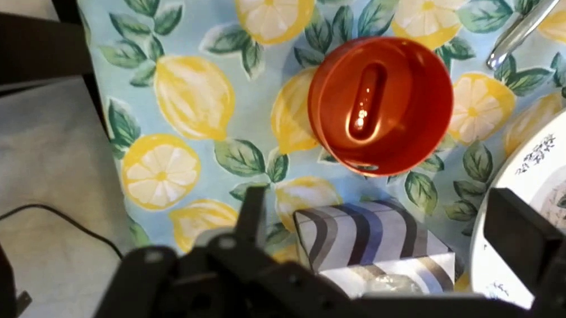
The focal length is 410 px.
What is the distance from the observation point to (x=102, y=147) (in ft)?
3.773

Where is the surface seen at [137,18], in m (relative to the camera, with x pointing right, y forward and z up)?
(-0.130, 0.374, 0.126)

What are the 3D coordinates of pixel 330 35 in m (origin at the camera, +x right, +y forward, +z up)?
(0.046, 0.392, 0.119)

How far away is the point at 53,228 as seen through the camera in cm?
118.7

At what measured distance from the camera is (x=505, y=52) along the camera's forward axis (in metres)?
0.410

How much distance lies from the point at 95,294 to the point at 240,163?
1049mm

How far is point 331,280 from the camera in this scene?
309 mm

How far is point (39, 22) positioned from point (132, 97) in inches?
17.79

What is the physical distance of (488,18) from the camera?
0.404 m

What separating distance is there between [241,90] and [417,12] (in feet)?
0.617

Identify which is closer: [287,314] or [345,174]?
[287,314]

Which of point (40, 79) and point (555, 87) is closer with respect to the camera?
point (555, 87)

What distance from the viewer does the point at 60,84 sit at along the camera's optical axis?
1100 mm

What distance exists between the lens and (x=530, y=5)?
0.404 meters

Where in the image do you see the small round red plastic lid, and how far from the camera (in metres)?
[381,105], 0.401 metres

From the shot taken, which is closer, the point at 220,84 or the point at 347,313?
the point at 347,313

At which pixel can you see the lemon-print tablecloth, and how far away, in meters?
(252, 103), 0.402 meters

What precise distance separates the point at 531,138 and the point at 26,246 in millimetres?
1284

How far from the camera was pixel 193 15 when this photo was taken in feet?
1.237
